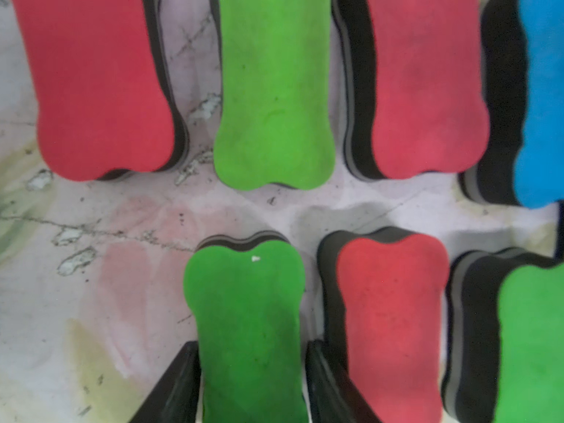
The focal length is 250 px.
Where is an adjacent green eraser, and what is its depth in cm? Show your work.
Pixel: (274, 144)
Endpoints: (223, 95), (328, 94)
Size in pixels = sqrt((328 - 223)**2 + (95 - 94)**2) = 105 px
Actual size ~ 3.0 cm
Distance = focal length * actual size / size in pixels = 250 * 3.0 / 105 = 7.1 cm
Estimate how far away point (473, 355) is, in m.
0.098
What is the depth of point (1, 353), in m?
0.095
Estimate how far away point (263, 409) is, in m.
0.080
